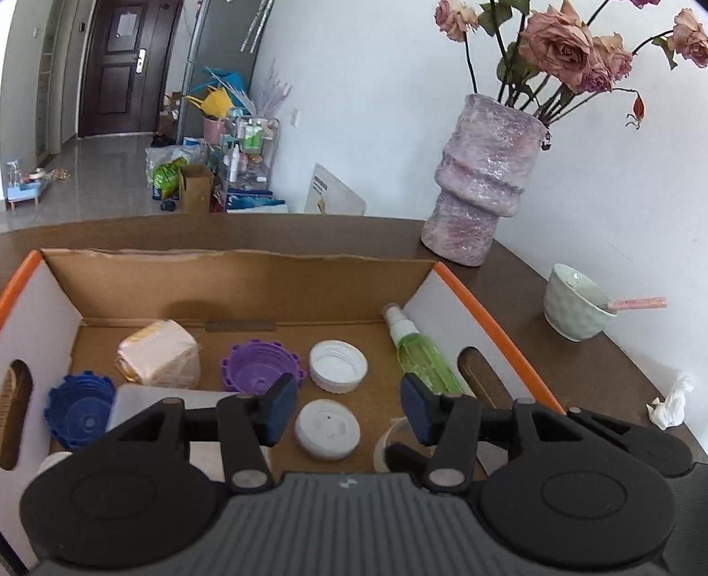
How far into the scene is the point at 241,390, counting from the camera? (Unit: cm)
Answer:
18.7 cm
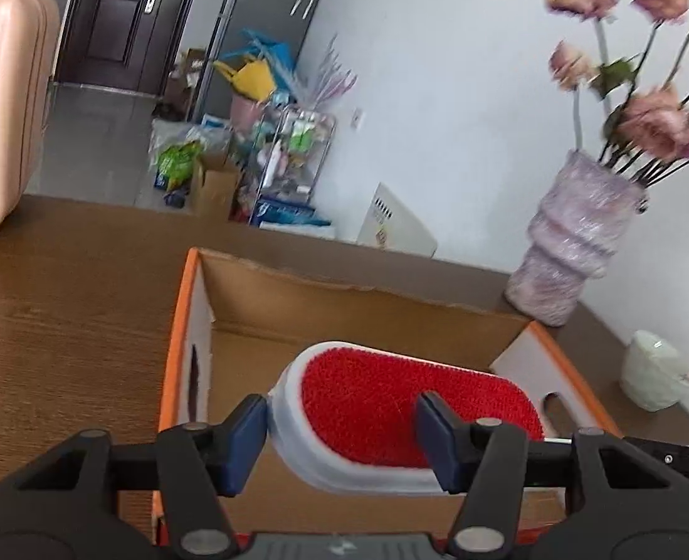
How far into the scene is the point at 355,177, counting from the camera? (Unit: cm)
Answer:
178.5 cm
